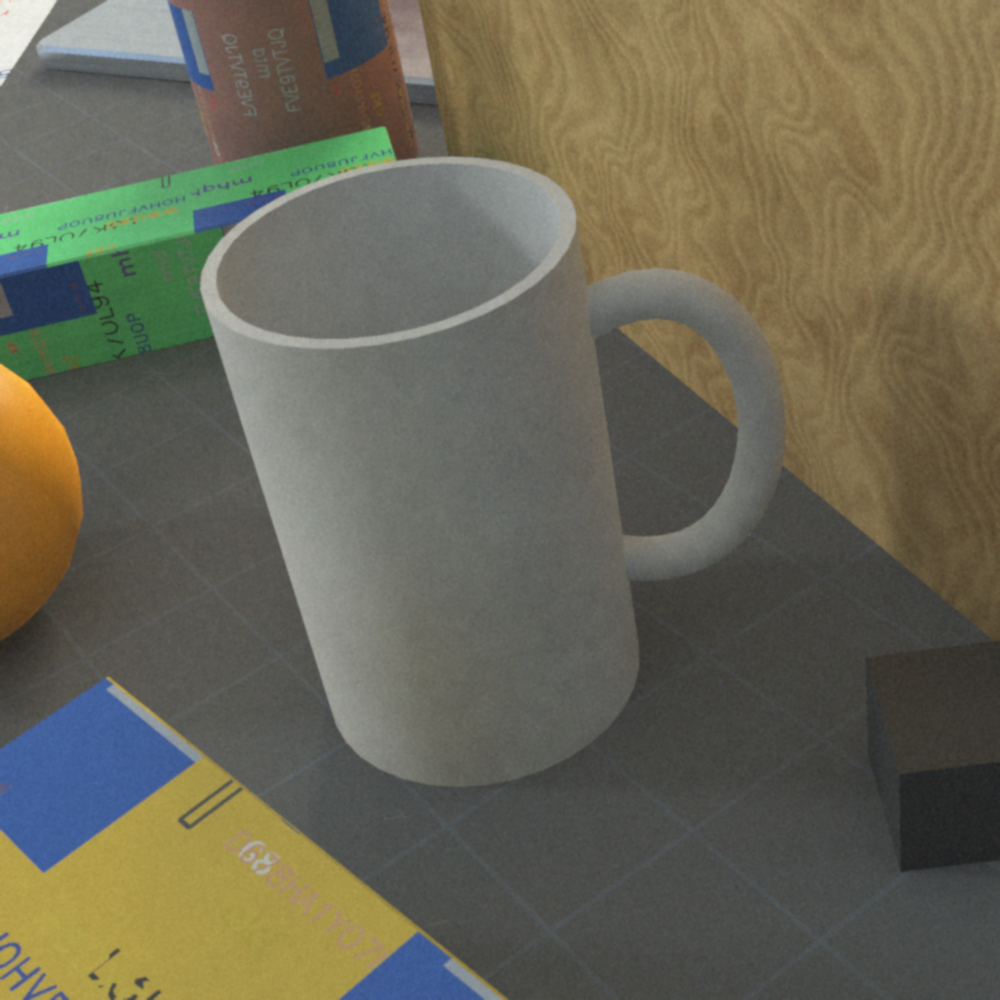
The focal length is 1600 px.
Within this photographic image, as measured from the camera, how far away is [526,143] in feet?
1.602

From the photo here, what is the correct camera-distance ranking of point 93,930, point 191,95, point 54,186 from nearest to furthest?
1. point 93,930
2. point 54,186
3. point 191,95

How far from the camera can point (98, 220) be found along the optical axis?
0.508 metres

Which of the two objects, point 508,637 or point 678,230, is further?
point 678,230

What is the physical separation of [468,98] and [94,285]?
0.439 ft

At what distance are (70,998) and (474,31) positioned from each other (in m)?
0.345

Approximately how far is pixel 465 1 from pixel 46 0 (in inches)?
16.08

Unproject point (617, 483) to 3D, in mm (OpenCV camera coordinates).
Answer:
(31, -4, 419)

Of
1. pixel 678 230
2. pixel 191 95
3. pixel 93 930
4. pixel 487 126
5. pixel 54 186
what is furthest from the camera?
pixel 191 95

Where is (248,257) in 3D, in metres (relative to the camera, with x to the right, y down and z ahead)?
(-0.050, -0.049, 0.321)

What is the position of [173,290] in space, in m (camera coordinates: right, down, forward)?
(-0.102, -0.066, 0.501)

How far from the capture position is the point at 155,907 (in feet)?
0.779

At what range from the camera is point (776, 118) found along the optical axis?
1.146ft

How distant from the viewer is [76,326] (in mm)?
502

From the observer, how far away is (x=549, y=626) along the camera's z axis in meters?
0.322

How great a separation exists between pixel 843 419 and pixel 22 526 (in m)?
0.193

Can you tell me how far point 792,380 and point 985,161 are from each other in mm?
107

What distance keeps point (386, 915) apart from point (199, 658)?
171 millimetres

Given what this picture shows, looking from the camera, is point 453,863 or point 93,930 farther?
point 453,863

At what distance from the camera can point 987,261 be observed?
0.300 metres

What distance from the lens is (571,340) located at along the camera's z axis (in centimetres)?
29.8

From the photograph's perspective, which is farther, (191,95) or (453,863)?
(191,95)

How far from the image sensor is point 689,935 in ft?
0.995
